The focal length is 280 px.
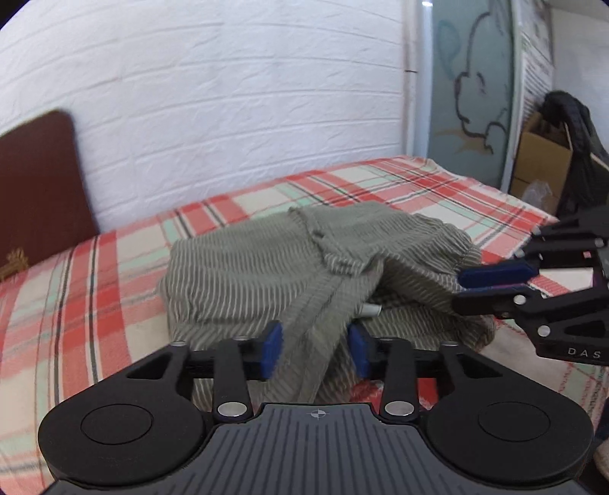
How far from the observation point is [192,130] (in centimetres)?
44.6

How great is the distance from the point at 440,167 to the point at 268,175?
1.297 ft

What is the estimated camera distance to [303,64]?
0.498m

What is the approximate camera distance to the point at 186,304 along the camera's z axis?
0.184 metres

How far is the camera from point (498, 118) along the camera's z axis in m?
1.034

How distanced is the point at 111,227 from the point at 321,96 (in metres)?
0.511

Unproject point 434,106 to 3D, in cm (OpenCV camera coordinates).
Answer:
(37.3, -47.6, 74.4)

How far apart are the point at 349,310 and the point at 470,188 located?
19.19 inches

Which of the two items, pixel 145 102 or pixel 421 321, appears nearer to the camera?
pixel 421 321

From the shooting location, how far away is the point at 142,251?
0.343 m

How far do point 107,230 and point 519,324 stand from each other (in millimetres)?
584

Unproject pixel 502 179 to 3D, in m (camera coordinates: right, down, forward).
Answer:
(1.034, -0.435, 1.288)

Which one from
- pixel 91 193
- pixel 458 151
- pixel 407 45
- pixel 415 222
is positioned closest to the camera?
pixel 415 222

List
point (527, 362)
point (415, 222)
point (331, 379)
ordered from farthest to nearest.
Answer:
1. point (415, 222)
2. point (527, 362)
3. point (331, 379)

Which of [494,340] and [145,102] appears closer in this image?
[494,340]

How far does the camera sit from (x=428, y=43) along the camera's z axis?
595 mm

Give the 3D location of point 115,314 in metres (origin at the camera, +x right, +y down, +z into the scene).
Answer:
(-0.211, 0.059, 0.244)

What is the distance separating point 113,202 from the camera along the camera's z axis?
1.347 ft

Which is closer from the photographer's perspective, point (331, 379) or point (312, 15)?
point (331, 379)

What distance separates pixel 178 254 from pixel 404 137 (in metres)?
0.736

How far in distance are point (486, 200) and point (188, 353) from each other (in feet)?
1.778

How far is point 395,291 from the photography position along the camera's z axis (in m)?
0.195

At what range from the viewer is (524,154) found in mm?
1191
